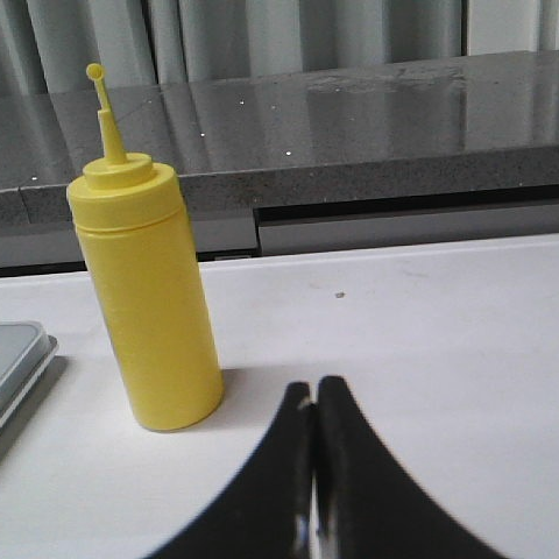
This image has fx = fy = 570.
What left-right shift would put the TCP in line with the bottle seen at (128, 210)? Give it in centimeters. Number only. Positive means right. -10.1
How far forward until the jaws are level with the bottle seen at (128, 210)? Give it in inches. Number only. 7.8
